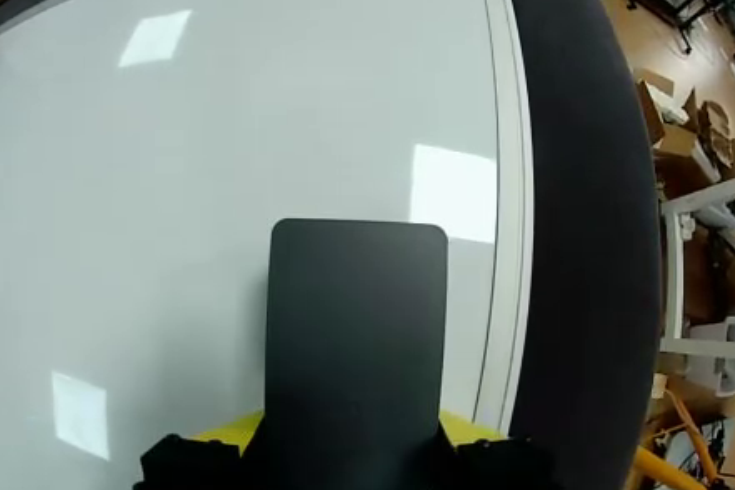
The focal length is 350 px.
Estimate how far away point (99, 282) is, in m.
0.129
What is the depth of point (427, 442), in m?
0.088
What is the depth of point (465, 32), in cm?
13.8
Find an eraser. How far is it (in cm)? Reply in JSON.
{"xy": [354, 354], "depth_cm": 8.8}
